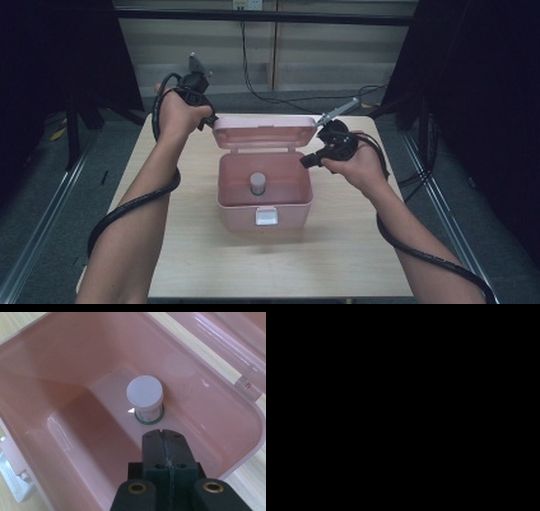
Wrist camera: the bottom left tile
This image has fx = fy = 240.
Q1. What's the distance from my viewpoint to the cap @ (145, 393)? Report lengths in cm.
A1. 26.2 cm

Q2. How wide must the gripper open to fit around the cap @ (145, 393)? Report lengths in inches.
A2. 1.5 in

